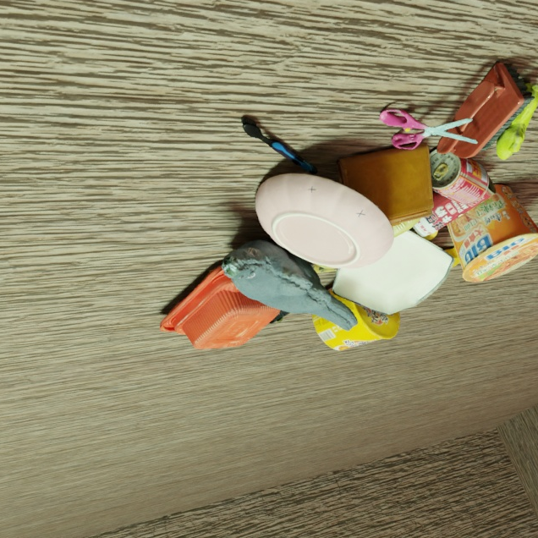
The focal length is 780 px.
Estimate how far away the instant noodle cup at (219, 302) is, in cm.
124.4
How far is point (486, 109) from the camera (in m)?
0.966
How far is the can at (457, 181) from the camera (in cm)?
111.4
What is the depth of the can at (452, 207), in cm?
120.5
